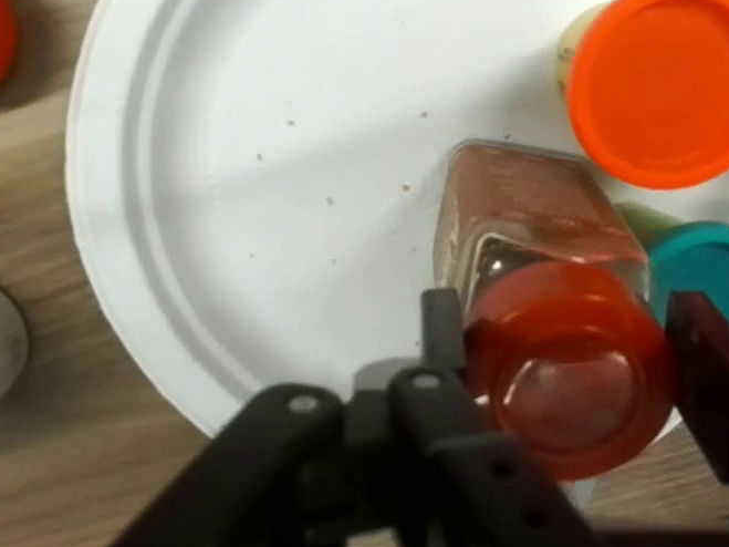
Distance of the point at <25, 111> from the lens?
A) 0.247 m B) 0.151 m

A

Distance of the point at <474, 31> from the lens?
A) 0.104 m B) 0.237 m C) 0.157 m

B

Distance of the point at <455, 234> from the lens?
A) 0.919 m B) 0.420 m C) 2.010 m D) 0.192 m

D

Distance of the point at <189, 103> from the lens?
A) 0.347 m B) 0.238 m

B

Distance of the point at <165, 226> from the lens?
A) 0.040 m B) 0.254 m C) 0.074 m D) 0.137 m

B

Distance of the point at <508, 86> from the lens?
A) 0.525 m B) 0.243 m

B

